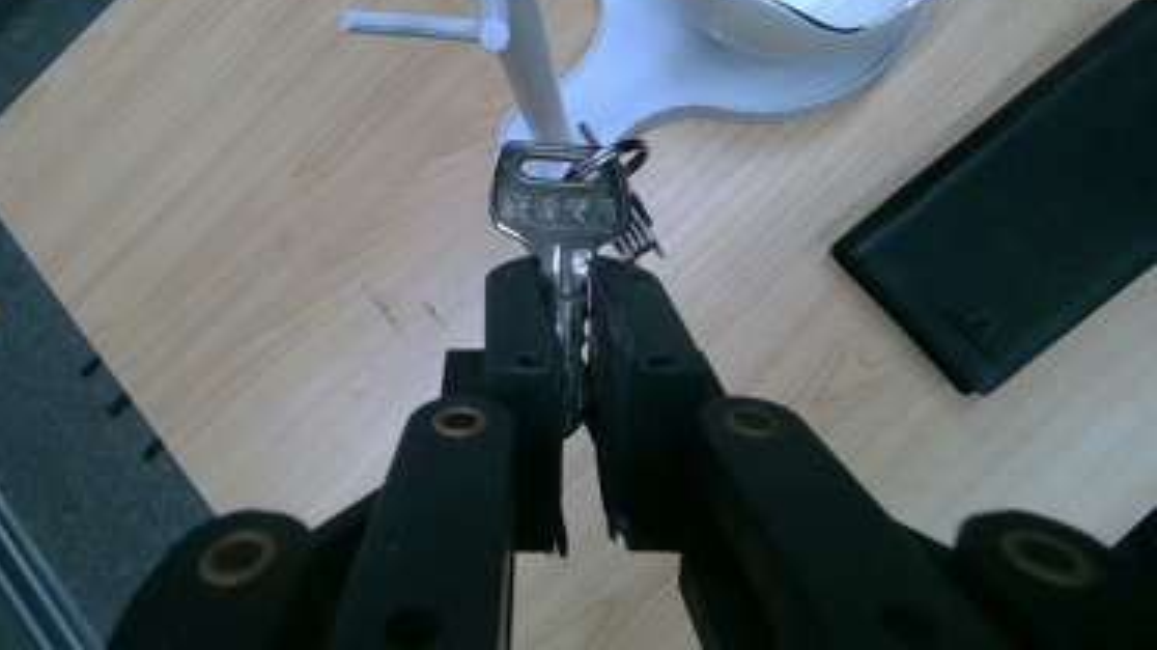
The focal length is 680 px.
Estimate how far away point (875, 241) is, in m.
0.321
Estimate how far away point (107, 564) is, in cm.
103.1
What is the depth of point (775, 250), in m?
0.343
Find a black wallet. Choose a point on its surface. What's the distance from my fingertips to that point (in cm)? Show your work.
Where the fingertips would meet: pixel (555, 321), depth ≈ 11.4 cm
Black wallet: pixel (1009, 241), depth ≈ 31.1 cm
Forward = object depth - fingertip depth = 31.1 - 11.4 = 19.7 cm
Right of the fingertips ≈ 22.8 cm
Down from the fingertips ≈ -2.4 cm
Distance = √(forward² + right² + down²) = √(19.7² + 22.8² + (-2.4)²) = 30.2 cm
